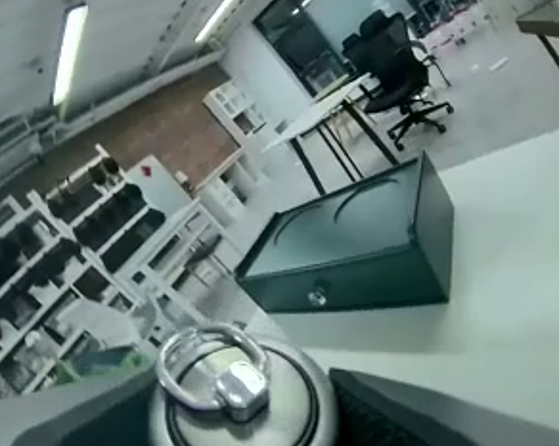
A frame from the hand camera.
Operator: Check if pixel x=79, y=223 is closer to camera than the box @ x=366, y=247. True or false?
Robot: false
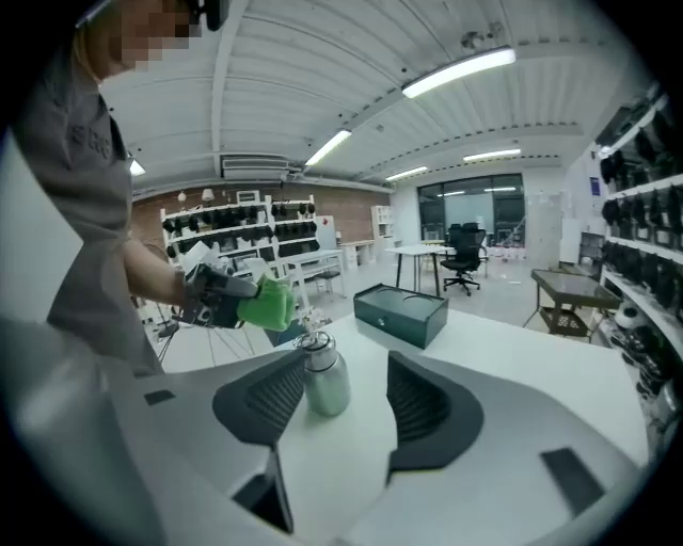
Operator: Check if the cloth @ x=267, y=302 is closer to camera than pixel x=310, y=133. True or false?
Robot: true
